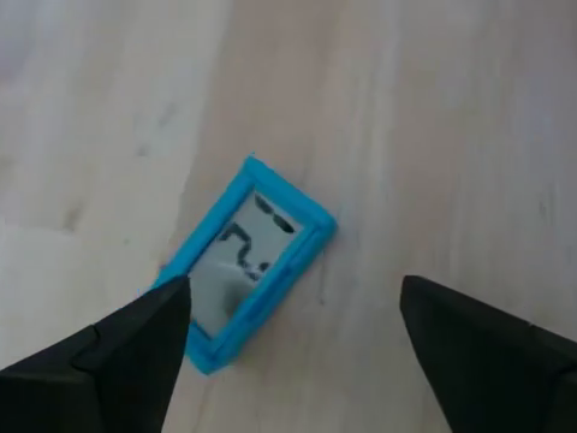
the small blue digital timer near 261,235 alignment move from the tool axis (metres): left: 0.009 and up: 0.009
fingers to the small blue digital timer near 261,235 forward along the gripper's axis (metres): 0.017
